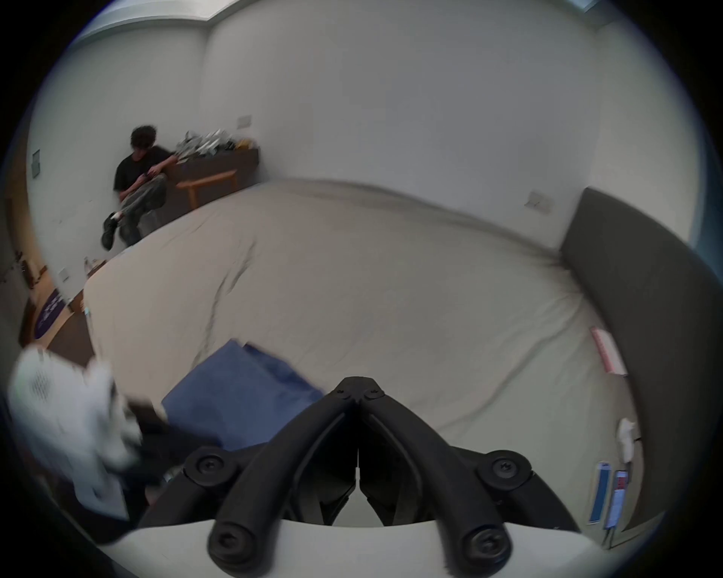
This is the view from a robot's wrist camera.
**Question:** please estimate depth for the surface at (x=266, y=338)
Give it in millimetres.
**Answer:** 366 millimetres

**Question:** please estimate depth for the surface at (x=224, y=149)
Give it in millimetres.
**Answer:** 1149 millimetres

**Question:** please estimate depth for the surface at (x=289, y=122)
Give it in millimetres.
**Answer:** 1157 millimetres

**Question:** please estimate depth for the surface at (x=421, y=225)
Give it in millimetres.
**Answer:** 881 millimetres

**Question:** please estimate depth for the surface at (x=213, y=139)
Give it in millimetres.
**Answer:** 1070 millimetres

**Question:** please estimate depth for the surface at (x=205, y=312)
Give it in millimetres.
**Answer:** 386 millimetres

